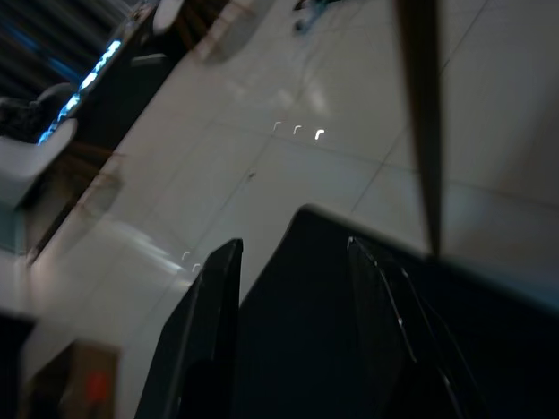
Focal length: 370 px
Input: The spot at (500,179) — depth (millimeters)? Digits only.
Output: 841
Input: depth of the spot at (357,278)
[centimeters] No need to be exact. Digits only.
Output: 10
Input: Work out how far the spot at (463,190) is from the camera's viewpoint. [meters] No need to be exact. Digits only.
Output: 0.87
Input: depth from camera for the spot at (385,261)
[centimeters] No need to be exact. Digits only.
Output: 9
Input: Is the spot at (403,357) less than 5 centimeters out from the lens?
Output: No
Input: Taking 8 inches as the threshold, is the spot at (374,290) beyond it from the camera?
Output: No
